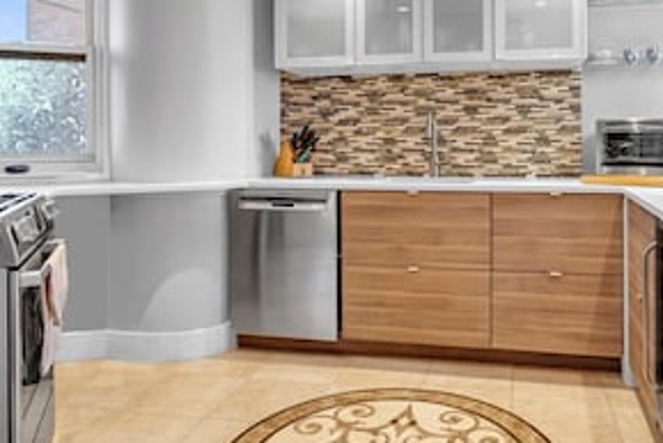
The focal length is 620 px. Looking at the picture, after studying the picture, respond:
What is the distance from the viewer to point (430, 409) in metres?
2.71

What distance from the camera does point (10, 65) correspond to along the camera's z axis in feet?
11.4

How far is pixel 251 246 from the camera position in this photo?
349 centimetres

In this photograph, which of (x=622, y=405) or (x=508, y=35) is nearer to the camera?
(x=622, y=405)

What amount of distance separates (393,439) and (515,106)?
2.11 metres

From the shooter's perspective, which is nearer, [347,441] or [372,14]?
[347,441]

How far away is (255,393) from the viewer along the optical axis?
9.79 ft

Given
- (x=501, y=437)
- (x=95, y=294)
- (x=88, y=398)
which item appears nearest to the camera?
(x=501, y=437)

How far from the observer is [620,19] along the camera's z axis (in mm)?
3497

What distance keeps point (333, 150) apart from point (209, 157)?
0.85 meters

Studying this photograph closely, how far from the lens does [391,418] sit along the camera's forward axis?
2.64m

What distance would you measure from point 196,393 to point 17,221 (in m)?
1.37

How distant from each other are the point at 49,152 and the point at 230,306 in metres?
1.31

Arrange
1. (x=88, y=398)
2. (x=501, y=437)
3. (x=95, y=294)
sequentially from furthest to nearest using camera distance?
1. (x=95, y=294)
2. (x=88, y=398)
3. (x=501, y=437)

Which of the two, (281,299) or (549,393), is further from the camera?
(281,299)

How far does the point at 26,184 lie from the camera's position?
3359 millimetres

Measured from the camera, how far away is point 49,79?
140 inches

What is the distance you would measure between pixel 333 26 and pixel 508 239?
5.19ft

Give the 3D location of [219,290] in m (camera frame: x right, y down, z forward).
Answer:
(-0.58, 0.35, 3.54)

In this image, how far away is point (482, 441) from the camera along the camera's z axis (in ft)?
7.92

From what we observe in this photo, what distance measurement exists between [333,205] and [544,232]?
43.3 inches

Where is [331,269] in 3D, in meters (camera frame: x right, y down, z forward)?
(0.02, 0.24, 3.38)

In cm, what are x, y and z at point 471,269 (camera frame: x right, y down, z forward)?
(73, 23, 316)
